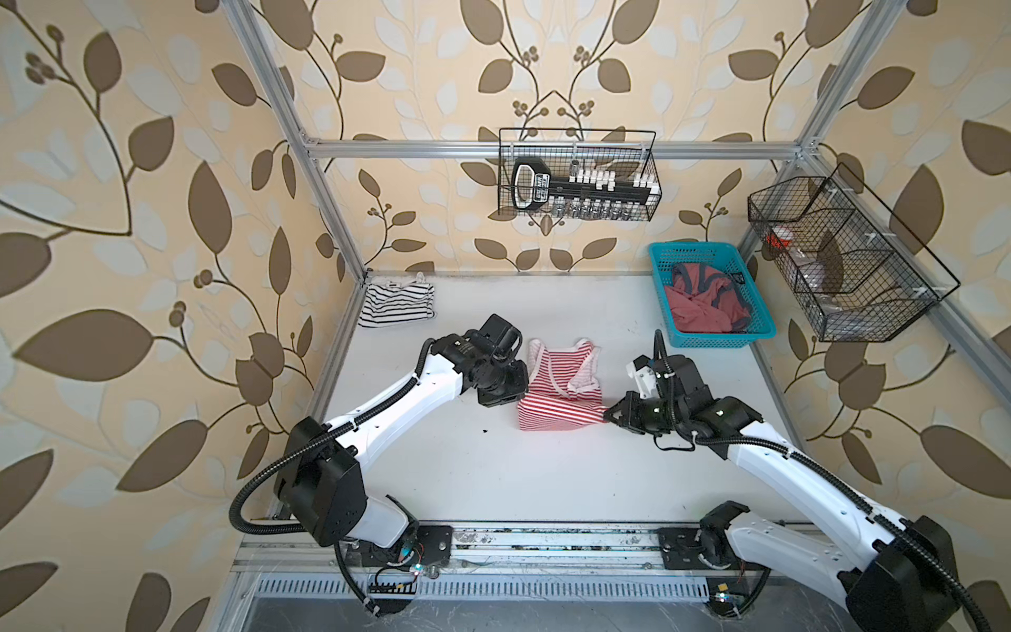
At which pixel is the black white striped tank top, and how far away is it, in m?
(386, 301), 1.132 m
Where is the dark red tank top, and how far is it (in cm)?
(701, 299), 108.1 cm
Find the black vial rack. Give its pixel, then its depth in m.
(588, 194), 0.849 m
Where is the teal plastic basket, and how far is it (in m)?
(712, 298), 1.089 m
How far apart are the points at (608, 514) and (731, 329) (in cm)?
58.8
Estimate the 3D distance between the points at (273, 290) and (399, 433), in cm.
56.9
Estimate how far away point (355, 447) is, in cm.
43.5
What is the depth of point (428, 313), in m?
1.095
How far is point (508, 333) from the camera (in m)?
0.656
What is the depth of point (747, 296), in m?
1.066
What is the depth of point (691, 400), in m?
0.615
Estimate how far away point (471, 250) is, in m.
1.200
